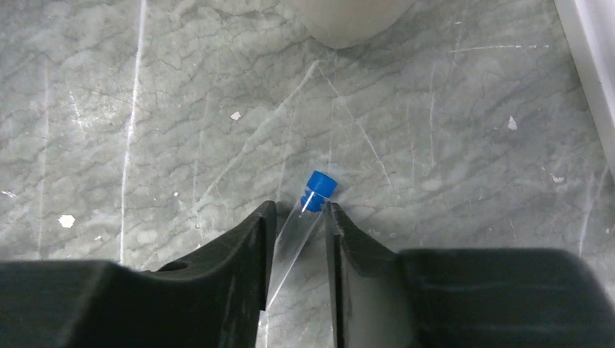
Q: Say whether the spot at 424,60 is located less than 8.1 cm from the camera that shot this. Reply YES or NO.
A: NO.
Q: Give the depth of the spot at 183,228 relative to the camera. Measure in cm. Leave out the unit.
A: 15.3
Q: How much distance lies between the spot at 19,138 and the spot at 468,93, point to point? Measure in cm. Leave out the unit.
A: 21.7
